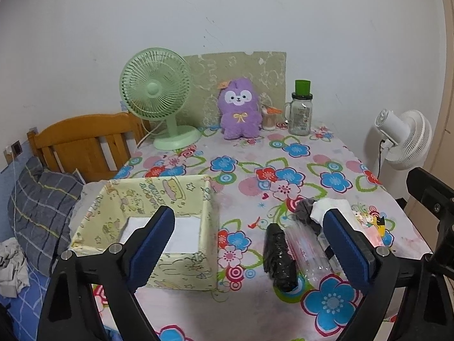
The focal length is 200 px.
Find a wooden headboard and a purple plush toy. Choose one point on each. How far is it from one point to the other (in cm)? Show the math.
Wooden headboard: at (81, 138), depth ≈ 69.2 cm
Purple plush toy: at (237, 102), depth ≈ 63.1 cm
Offset across the image ≈ 76.9 cm
Depth offset = 69.2 - 63.1 = 6.1 cm
Total distance = sqrt(offset across the image^2 + depth offset^2) = sqrt(76.9^2 + 6.1^2) = 77.1 cm
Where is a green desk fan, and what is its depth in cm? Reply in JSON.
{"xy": [156, 78], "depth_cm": 45.6}
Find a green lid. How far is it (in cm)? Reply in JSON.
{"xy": [302, 86], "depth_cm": 58.7}
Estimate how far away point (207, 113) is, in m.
0.75
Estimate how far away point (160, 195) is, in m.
0.31
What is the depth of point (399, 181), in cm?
103.9
